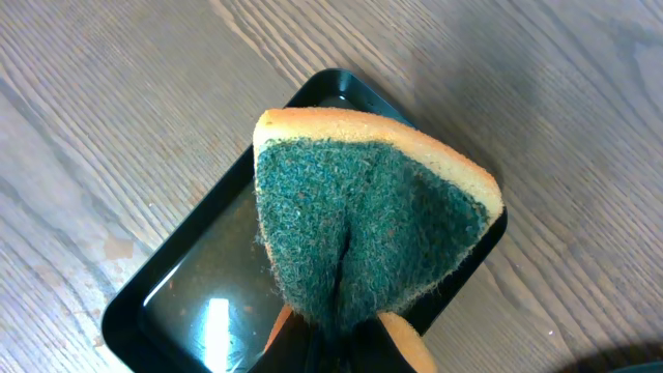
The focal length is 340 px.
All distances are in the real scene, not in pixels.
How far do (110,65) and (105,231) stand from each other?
6.02 inches

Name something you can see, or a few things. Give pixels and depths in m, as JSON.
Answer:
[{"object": "green-and-yellow sponge", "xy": [362, 228], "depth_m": 0.072}]

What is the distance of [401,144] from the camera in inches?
2.73

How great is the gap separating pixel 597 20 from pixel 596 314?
26.6 cm

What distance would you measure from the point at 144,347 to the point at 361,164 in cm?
28.3

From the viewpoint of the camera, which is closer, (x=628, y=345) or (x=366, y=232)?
(x=366, y=232)

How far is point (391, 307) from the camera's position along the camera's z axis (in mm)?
74

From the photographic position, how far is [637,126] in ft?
0.980

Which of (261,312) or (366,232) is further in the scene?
(261,312)

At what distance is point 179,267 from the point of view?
0.284 m

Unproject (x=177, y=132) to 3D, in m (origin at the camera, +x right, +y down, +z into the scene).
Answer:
(-0.141, -0.049, 0.302)

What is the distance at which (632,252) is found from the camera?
0.940 ft

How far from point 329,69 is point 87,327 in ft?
0.972

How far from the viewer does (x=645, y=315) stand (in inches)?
11.05

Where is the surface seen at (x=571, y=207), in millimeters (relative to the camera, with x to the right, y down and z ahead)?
(207, 18, 291)

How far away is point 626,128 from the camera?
0.980 feet

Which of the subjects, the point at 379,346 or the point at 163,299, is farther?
the point at 163,299

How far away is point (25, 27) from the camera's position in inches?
12.36
